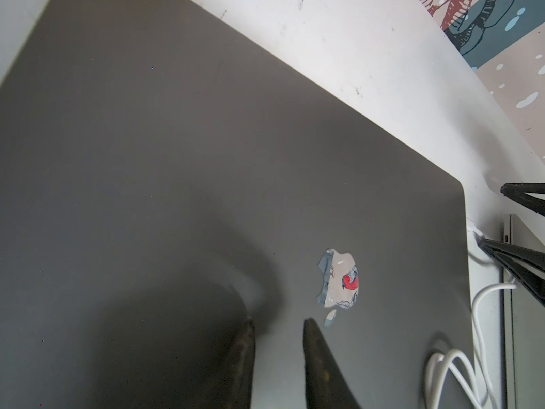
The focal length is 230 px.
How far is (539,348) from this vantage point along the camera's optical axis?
24.9cm

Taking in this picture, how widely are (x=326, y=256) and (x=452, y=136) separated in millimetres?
226

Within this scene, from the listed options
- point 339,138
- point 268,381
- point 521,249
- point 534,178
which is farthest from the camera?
point 534,178

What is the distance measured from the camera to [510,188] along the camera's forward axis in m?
0.23

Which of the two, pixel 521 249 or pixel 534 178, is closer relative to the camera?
pixel 521 249

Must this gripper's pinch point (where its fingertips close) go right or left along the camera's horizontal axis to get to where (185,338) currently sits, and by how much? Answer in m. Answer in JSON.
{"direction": "left", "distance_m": 0.034}

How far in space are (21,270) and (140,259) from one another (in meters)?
0.03

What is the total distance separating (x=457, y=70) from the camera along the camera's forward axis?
282 millimetres

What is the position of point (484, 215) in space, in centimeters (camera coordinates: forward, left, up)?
(25.7, -24.2, -1.1)

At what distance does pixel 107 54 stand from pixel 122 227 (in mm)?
64

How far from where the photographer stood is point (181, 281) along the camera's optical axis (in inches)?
3.52

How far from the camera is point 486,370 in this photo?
0.20 meters

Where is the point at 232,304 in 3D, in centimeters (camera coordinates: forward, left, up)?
(9.8, 1.7, -3.9)

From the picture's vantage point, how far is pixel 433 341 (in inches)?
6.39

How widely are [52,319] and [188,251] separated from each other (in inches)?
1.70

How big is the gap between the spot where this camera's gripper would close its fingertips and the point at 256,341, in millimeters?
13

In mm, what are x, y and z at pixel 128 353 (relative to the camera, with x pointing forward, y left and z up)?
(79, 49, -47)

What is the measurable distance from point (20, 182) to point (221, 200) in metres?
0.06

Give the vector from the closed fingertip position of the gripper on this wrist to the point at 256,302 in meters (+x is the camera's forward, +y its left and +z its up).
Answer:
(0.008, 0.009, 0.008)

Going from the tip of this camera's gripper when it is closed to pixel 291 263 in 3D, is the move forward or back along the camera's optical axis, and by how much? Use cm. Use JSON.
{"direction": "forward", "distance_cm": 1.9}

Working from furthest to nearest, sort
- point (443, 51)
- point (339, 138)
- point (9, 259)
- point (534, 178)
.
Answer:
point (534, 178) → point (443, 51) → point (339, 138) → point (9, 259)

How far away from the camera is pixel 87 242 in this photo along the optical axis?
3.11 inches

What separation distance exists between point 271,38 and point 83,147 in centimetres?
12.0

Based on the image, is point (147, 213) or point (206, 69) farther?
point (206, 69)

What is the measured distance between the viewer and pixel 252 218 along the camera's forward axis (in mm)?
109

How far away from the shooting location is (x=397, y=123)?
0.20 m

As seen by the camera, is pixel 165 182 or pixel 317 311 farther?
pixel 317 311
